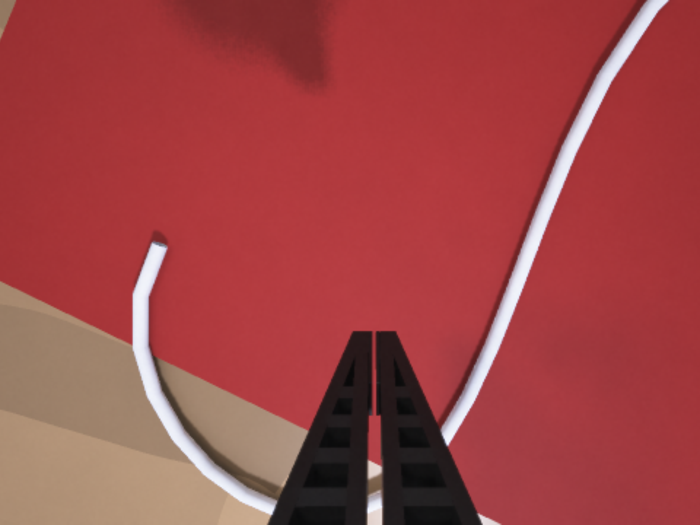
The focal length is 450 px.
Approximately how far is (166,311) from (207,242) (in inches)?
1.51

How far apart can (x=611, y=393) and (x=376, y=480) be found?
0.126 meters

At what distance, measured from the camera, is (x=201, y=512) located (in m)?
0.233

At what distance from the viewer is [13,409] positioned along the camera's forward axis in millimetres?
227

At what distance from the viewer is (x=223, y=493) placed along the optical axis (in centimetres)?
23.1

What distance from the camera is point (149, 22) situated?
19.7 centimetres

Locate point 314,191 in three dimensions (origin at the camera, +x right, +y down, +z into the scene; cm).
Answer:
(-1.6, -3.2, 20.5)

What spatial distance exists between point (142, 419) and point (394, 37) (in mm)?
217

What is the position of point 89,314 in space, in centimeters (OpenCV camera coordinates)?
(-12.2, 2.4, 21.6)

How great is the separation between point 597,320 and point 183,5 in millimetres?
237

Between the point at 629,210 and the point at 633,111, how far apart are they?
1.77 inches

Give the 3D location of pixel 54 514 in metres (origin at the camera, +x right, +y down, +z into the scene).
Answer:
(-0.149, 0.128, 0.234)

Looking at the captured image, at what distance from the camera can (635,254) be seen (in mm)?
205

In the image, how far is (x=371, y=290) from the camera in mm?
211

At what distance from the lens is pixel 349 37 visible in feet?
0.641

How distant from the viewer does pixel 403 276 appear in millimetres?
210

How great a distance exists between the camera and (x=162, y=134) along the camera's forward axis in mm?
203
